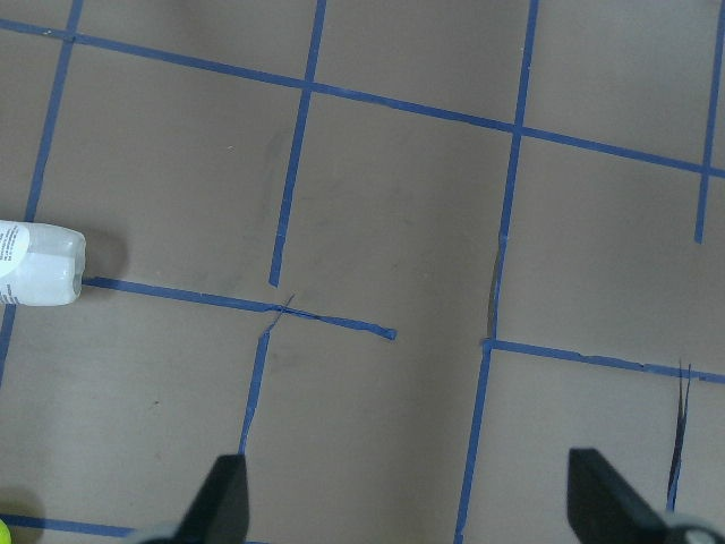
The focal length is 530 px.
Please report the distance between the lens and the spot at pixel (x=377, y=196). 561 millimetres from the camera.
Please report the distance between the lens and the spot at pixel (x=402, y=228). 563 millimetres from the camera.
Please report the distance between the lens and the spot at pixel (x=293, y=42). 555 millimetres from the camera.
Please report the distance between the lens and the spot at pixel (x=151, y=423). 522 millimetres from the camera.
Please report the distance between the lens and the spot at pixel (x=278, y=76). 552 millimetres from the camera.
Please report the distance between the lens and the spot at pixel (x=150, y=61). 535 millimetres from the camera.
